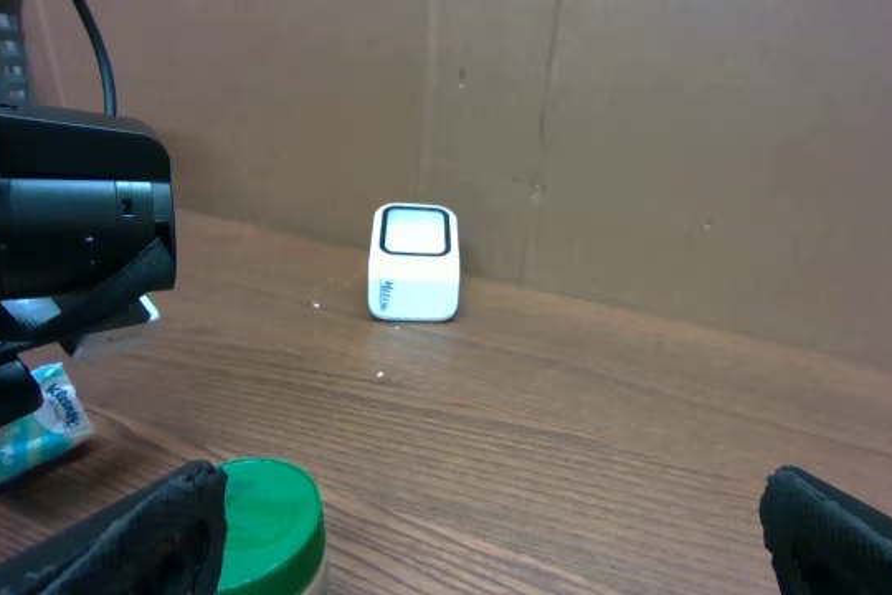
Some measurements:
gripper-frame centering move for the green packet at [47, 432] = left 25 centimetres, down 12 centimetres
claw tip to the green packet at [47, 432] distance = 32 centimetres
